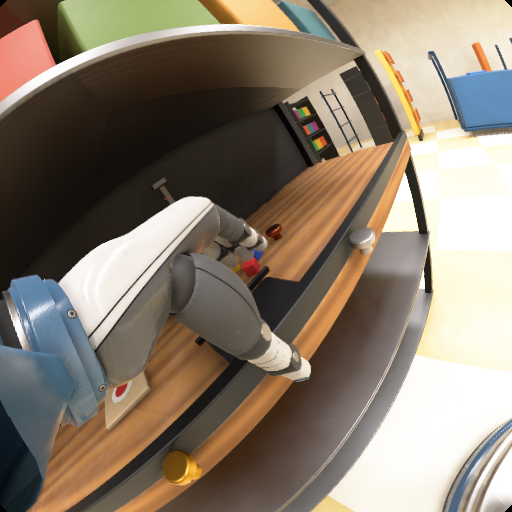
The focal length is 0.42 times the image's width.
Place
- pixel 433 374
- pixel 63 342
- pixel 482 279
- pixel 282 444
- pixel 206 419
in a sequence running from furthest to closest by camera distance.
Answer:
pixel 482 279, pixel 433 374, pixel 282 444, pixel 206 419, pixel 63 342

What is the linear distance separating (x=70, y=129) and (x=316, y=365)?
0.799 metres

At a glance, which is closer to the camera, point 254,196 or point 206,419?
point 206,419

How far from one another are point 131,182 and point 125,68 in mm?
477

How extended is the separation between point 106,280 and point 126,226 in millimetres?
581

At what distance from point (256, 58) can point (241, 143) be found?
1.626 feet

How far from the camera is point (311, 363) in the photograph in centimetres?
63.5

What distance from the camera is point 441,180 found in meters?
1.674

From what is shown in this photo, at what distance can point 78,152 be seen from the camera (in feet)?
0.690

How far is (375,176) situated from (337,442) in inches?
25.23

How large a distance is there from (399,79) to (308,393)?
15.608ft

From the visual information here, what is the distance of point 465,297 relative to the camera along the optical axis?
779 mm

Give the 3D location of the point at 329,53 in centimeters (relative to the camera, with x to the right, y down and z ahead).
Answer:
(19.4, -53.4, 36.4)

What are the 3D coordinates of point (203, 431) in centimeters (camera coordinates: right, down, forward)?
(-5.3, 17.8, 16.3)

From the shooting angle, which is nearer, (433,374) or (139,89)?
(139,89)

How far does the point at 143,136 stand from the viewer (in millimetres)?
345

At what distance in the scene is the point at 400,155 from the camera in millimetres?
492

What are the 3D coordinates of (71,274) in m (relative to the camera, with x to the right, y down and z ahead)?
(-0.075, 0.008, 0.065)

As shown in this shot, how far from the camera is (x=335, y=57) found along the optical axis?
411 millimetres

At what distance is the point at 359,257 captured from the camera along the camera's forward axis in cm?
30.8

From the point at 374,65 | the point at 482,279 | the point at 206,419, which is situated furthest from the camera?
the point at 374,65

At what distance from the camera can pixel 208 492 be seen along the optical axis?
1.167 ft

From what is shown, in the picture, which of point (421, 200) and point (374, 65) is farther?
point (374, 65)
